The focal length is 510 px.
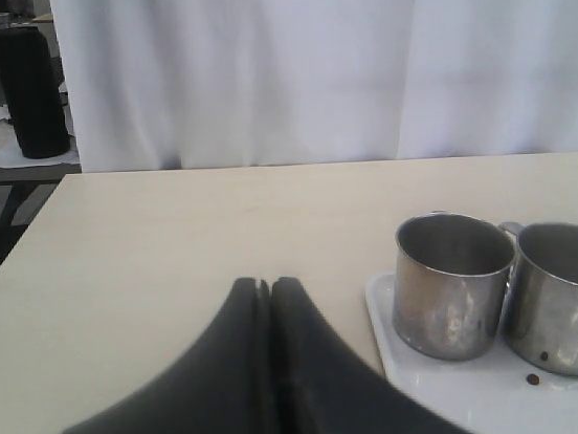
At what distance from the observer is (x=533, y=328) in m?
0.38

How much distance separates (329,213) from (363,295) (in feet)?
0.48

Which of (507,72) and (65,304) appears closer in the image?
(65,304)

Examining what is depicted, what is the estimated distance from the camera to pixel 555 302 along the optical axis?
0.35 m

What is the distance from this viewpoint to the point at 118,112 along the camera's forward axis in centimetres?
64.8

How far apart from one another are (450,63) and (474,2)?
0.07 m

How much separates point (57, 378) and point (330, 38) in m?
0.46

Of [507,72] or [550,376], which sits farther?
[507,72]

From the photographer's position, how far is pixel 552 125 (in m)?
0.69

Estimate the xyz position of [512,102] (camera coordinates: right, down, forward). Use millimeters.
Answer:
(284, -146, 665)

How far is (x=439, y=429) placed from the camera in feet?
0.20

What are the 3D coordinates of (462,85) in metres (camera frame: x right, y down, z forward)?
(0.216, -0.164, 0.650)

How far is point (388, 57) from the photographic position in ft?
2.05

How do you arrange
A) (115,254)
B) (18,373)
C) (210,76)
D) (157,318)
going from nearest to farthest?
(18,373)
(157,318)
(115,254)
(210,76)

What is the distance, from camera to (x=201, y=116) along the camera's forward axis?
0.66m

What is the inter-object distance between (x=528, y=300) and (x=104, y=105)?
1.713 feet

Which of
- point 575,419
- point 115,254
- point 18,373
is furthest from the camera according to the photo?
point 115,254

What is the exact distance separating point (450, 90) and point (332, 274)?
31.4cm

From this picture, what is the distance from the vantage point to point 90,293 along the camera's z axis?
469 millimetres

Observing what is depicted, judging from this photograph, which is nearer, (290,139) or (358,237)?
(358,237)

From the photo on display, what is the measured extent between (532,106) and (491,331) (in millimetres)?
398

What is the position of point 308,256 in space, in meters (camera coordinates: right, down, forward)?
(0.019, 0.039, 0.513)

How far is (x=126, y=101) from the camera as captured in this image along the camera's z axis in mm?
640
